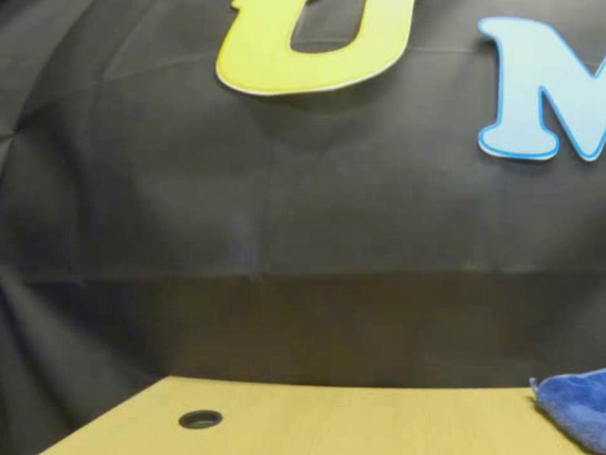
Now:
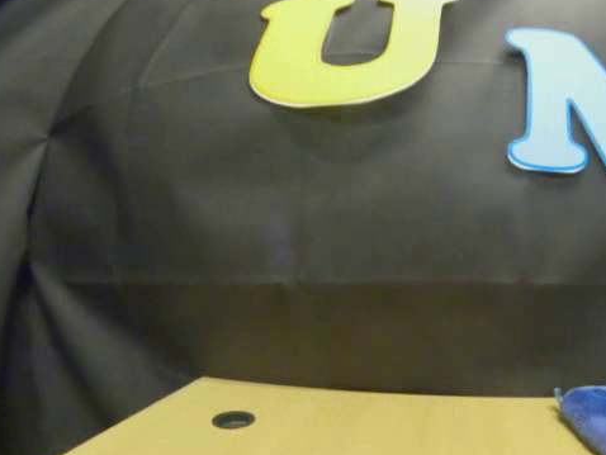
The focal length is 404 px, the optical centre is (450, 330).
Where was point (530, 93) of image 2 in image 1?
[502, 81]
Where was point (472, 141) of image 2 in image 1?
[442, 128]
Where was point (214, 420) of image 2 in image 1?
[181, 419]
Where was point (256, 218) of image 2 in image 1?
[221, 209]
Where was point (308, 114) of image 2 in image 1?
[275, 102]
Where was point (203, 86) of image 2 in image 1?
[170, 77]
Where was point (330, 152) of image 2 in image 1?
[296, 141]
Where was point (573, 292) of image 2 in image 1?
[545, 280]
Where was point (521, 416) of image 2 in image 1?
[496, 407]
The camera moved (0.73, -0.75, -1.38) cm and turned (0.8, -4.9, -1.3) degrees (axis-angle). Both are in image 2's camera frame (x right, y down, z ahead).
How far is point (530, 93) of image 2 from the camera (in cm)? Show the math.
Match in image 1: (502, 81)
Lens distortion: too large to triangulate
Depth ≈ 52.1 cm
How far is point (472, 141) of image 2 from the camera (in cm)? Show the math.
Match in image 1: (442, 128)
Lens distortion: too large to triangulate
Depth ≈ 53.2 cm
